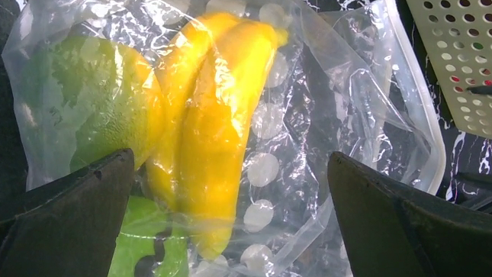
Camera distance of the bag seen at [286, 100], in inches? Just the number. 10.6
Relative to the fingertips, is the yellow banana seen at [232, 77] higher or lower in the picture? higher
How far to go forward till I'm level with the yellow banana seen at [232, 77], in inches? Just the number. 1.8
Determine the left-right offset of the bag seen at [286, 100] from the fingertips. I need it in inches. right 1.8
